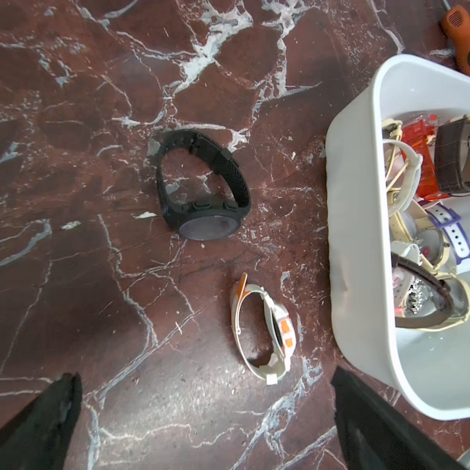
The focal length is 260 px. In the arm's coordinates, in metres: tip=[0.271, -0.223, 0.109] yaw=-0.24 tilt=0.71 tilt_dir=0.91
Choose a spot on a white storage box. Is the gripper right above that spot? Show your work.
White storage box: at (355, 244)
Going straight down, the gripper lands at: (161, 335)
Gap right in the image ≈ 0.136 m
Gap up in the image ≈ 0.059 m
Image right, in the arm's axes = (cos(yaw), sin(yaw)) = (cos(-0.24), sin(-0.24)) = (0.971, -0.238)
Image up, in the arm's axes = (-sin(yaw), cos(yaw)) = (0.238, 0.971)
Move = gap right × image right + gap up × image up = 0.136 × (0.971, -0.238) + 0.059 × (0.238, 0.971) = (0.146, 0.025) m
Target = tip + move = (0.271, -0.223) + (0.146, 0.025) = (0.417, -0.198) m
Distance to move = √(0.146² + 0.025²) = 0.148 m
Lined up (within 0.02 m)? 0.148 ≥ 0.02, so no
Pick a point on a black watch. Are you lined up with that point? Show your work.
Black watch: at (203, 191)
Going straight down, the gripper lands at: (161, 335)
Gap right in the image ≈ 0.029 m
Gap up in the image ≈ 0.100 m
Image right, in the arm's axes = (cos(yaw), sin(yaw)) = (cos(-0.24), sin(-0.24)) = (0.971, -0.238)
Image up, in the arm's axes = (-sin(yaw), cos(yaw)) = (0.238, 0.971)
Move = gap right × image right + gap up × image up = 0.029 × (0.971, -0.238) + 0.100 × (0.238, 0.971) = (0.052, 0.090) m
Target = tip + move = (0.271, -0.223) + (0.052, 0.090) = (0.323, -0.133) m
Distance to move = √(0.052² + 0.090²) = 0.104 m
Lined up (within 0.02 m)? 0.104 ≥ 0.02, so no
